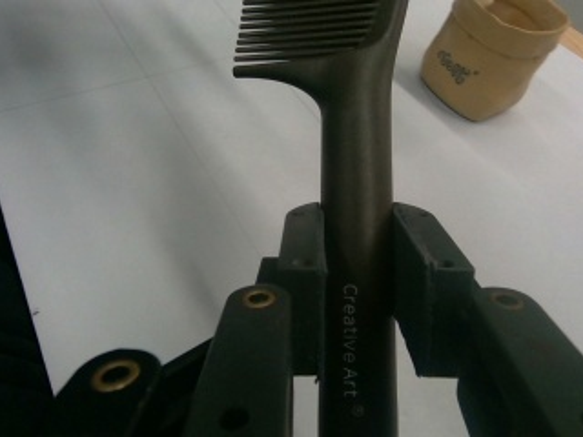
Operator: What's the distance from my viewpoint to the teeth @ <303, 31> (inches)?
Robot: 3.7
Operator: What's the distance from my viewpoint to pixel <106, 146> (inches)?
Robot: 10.2
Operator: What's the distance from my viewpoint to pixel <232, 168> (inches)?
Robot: 10.1
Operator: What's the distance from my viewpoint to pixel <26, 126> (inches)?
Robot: 10.4
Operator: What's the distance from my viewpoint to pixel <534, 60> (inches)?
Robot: 10.2
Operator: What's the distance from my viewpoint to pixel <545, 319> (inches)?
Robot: 2.4
